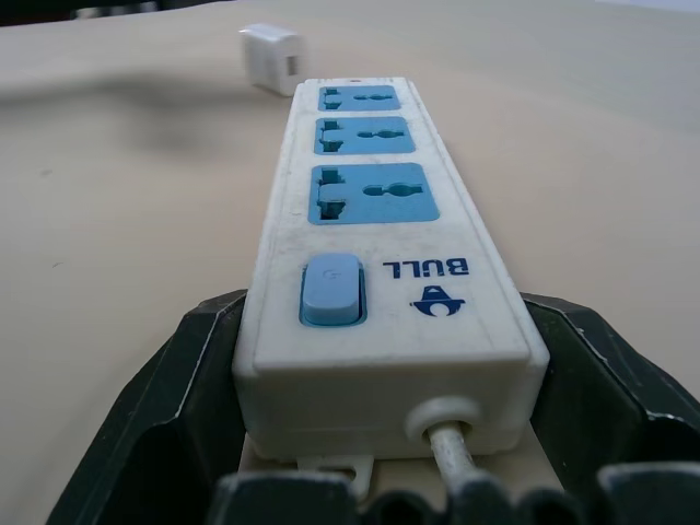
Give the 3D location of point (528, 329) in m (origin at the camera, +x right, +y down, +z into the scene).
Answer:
(0.032, 0.012, 0.075)

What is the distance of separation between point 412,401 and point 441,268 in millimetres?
28

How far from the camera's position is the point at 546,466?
3.44 inches

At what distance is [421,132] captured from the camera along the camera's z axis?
14.8cm

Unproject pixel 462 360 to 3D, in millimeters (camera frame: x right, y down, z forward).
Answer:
(19, 16, 71)

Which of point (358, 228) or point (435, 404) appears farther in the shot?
point (358, 228)

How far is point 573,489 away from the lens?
68 millimetres

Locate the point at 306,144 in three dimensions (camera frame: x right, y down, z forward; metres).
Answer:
(-0.012, -0.038, 0.140)

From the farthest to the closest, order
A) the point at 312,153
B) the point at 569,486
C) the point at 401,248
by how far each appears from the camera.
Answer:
the point at 312,153 > the point at 401,248 > the point at 569,486

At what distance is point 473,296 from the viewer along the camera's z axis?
82 mm

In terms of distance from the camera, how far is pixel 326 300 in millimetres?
77

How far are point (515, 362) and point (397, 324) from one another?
2.1 cm

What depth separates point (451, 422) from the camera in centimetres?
7.6

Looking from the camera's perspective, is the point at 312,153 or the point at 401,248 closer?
the point at 401,248

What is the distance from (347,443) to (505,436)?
1.19 inches

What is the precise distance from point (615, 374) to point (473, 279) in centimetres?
3.0

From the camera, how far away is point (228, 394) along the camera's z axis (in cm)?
7.1

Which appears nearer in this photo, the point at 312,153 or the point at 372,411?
the point at 372,411

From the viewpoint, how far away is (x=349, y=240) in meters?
0.098

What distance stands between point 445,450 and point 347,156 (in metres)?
0.089

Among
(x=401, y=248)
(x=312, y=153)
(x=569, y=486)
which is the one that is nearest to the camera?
(x=569, y=486)

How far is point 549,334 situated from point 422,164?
0.069 metres

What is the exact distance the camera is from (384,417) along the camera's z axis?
0.256ft
